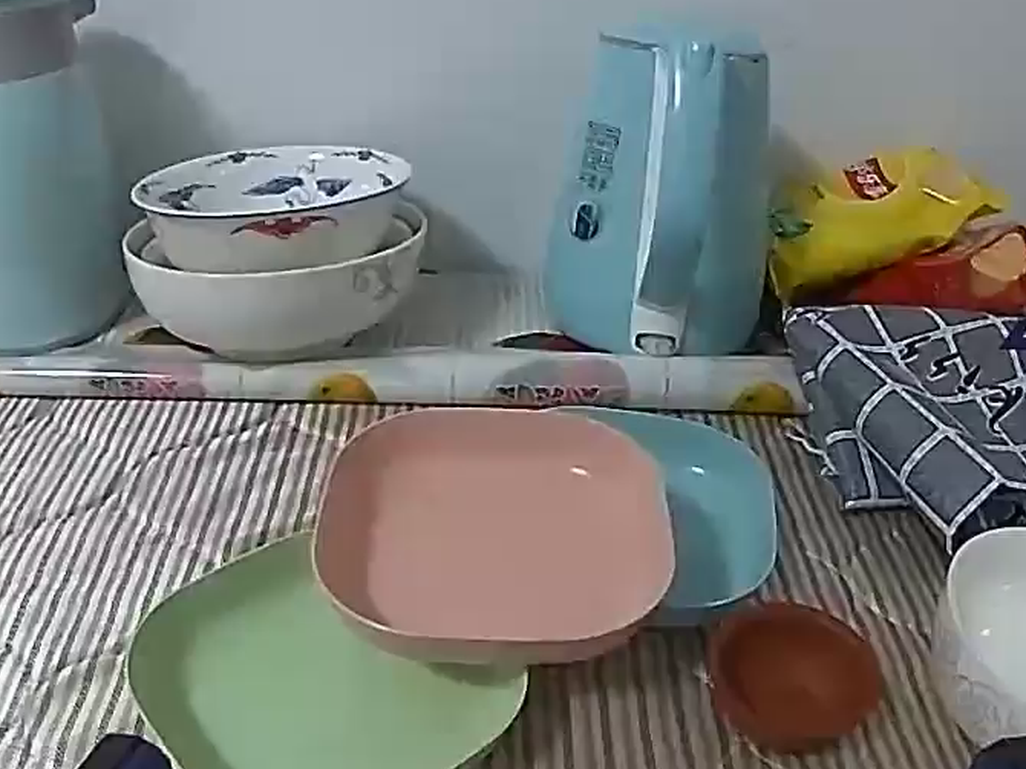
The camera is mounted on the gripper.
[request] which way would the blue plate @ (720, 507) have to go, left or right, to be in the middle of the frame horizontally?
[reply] left
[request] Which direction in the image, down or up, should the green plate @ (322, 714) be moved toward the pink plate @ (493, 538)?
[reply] up
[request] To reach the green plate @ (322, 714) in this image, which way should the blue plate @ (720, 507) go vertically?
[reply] down
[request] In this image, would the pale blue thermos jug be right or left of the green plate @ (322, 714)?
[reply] left
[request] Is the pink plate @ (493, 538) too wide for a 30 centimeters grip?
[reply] no
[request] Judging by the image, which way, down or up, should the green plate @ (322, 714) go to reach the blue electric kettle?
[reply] up
